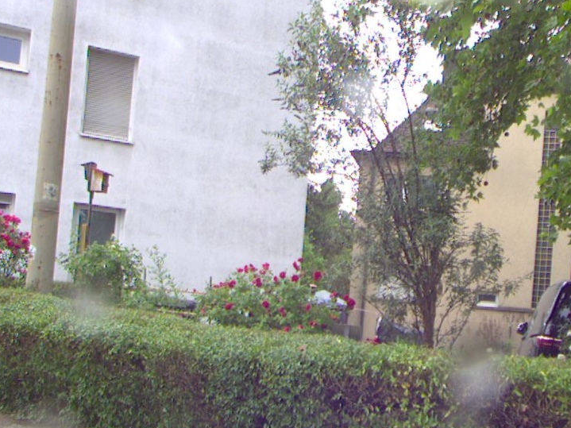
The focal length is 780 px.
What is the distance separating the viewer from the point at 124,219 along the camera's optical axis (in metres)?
14.7

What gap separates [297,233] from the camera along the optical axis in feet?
51.1

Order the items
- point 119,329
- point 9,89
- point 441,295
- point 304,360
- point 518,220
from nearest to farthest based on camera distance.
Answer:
1. point 304,360
2. point 119,329
3. point 441,295
4. point 9,89
5. point 518,220

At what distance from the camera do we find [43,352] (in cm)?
650

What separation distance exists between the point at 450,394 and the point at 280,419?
1.25 metres

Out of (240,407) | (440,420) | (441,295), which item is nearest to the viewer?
(440,420)

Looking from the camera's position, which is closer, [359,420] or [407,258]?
[359,420]

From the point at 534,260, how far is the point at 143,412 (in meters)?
21.6

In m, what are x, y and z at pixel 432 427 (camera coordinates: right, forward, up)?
(0.81, 4.18, -1.13)

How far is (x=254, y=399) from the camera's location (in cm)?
505

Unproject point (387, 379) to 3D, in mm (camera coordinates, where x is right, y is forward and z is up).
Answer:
(603, 4516, -938)

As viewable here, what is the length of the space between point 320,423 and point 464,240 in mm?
2708

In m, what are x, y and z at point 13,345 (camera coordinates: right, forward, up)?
(-2.34, 6.83, -1.10)

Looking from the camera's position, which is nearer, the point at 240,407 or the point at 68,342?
the point at 240,407

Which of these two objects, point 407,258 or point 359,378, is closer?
point 359,378

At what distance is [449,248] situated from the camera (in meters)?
6.84

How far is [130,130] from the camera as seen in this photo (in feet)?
48.8

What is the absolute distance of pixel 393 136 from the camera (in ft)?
22.9

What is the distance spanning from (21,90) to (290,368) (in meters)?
10.7

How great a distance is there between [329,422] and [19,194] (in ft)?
34.5

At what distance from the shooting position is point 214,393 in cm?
523

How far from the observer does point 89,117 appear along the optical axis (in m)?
14.7

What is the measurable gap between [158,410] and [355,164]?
268cm
